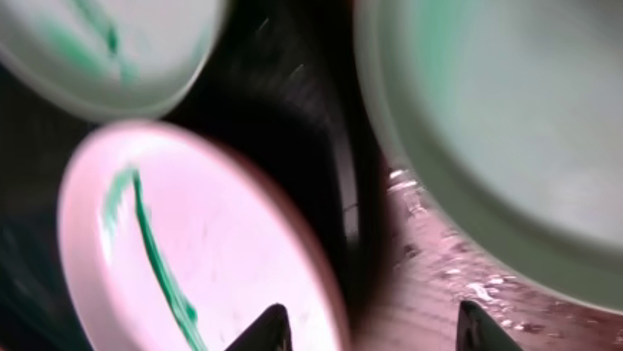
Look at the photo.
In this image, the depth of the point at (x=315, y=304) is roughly 9in.
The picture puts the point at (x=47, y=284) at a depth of 13in.
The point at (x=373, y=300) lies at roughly 8in from the camera.
